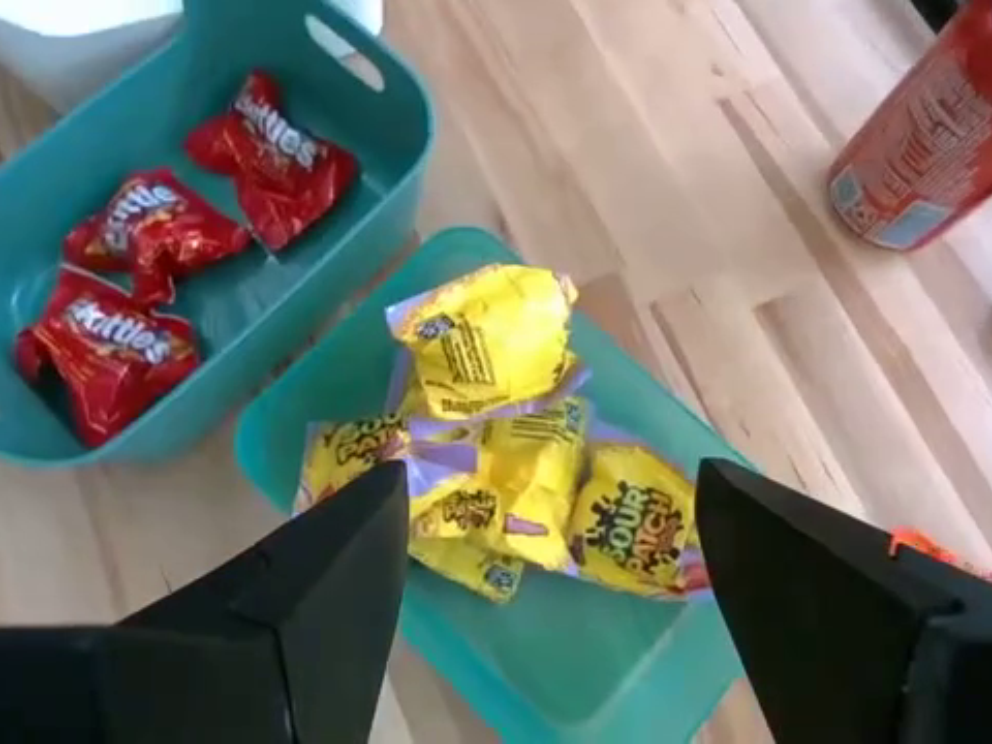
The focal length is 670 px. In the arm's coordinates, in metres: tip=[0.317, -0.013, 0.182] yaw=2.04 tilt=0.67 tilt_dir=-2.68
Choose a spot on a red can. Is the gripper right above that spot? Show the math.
Red can: pixel (982, 104)
Spot straight below the gripper: (522, 548)
Error right in the image ≈ 0.168 m
Error up in the image ≈ 0.155 m
Image right, in the arm's axes = (cos(yaw), sin(yaw)) = (cos(2.04), sin(2.04)) = (-0.452, 0.892)
Image up, in the arm's axes = (-sin(yaw), cos(yaw)) = (-0.892, -0.452)
Move = error right * image right + error up * image up = 0.168 * (-0.452, 0.892) + 0.155 * (-0.892, -0.452) = (-0.214, 0.080) m
Goal = tip + move = (0.317, -0.013) + (-0.214, 0.080) = (0.103, 0.067) m
Distance to move = sqrt((-0.214)^2 + 0.080^2) = 0.228 m
Lined up (within 0.02 m)? 0.228 >= 0.02, so no
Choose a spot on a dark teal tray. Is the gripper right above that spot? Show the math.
Dark teal tray: pixel (230, 304)
Spot straight below the gripper: (522, 548)
Error right in the image ≈ -0.136 m
Error up in the image ≈ 0.112 m
Image right, in the arm's axes = (cos(yaw), sin(yaw)) = (cos(2.04), sin(2.04)) = (-0.452, 0.892)
Image up, in the arm's axes = (-sin(yaw), cos(yaw)) = (-0.892, -0.452)
Move = error right * image right + error up * image up = -0.136 * (-0.452, 0.892) + 0.112 * (-0.892, -0.452) = (-0.038, -0.172) m
Goal = tip + move = (0.317, -0.013) + (-0.038, -0.172) = (0.279, -0.185) m
Distance to move = sqrt((-0.038)^2 + (-0.172)^2) = 0.176 m
Lined up (within 0.02 m)? 0.176 >= 0.02, so no
